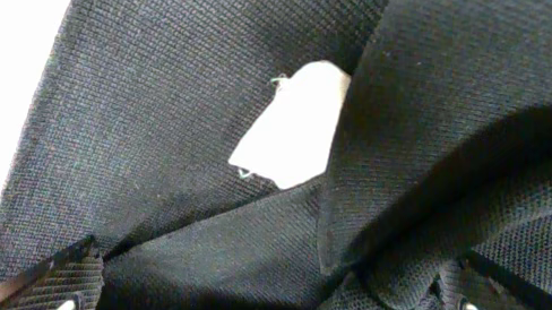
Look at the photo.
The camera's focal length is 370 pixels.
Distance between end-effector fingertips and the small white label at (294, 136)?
approx 3.4 centimetres
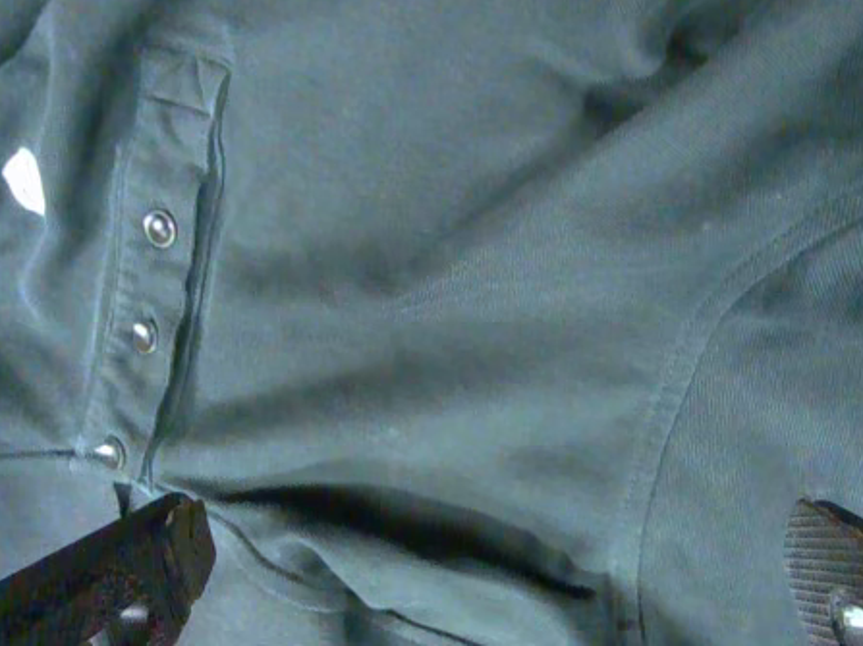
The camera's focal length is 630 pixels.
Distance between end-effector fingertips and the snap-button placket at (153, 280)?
approx 16.3 centimetres
